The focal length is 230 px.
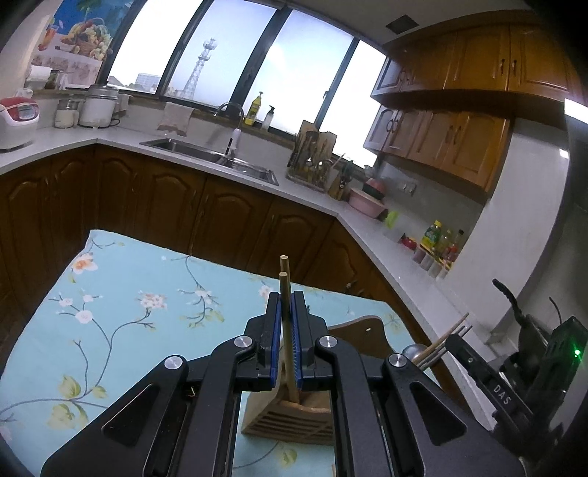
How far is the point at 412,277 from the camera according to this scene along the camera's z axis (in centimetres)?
77.1

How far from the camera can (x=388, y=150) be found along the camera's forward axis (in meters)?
1.318

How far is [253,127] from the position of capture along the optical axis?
4.797 ft

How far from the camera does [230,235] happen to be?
1208mm

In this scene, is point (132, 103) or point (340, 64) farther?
point (340, 64)

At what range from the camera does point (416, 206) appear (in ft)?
4.405

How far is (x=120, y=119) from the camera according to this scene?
1.225 meters

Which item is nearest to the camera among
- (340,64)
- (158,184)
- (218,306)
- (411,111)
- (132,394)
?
(132,394)

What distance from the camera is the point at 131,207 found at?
3.416 ft

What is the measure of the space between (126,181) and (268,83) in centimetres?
127.1

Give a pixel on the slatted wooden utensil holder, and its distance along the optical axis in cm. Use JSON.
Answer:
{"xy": [290, 422], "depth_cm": 16.9}

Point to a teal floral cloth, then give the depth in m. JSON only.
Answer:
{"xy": [129, 294], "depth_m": 0.302}

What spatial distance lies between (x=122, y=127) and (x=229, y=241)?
1247 mm

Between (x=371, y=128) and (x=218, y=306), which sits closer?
(x=218, y=306)

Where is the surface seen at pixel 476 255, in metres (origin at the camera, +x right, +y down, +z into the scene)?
(0.768, 0.058, 0.653)

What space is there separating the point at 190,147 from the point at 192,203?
1.733ft

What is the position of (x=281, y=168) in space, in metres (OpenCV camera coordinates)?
(-0.009, -0.527, 1.604)

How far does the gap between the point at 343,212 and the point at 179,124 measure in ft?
4.193

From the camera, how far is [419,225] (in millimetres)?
1275
